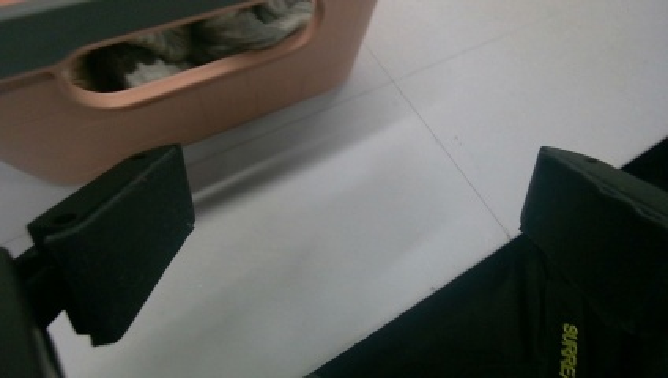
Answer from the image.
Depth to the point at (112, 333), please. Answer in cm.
6.3 centimetres
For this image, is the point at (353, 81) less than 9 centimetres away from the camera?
No
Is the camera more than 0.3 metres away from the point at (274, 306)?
No
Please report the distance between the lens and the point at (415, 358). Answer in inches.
5.7 inches
